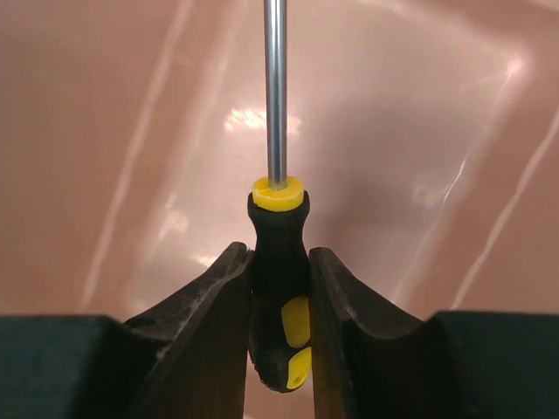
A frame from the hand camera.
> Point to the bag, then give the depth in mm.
not in this picture
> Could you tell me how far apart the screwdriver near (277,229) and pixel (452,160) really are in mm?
137 mm
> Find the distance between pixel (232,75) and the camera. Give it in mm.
218 mm
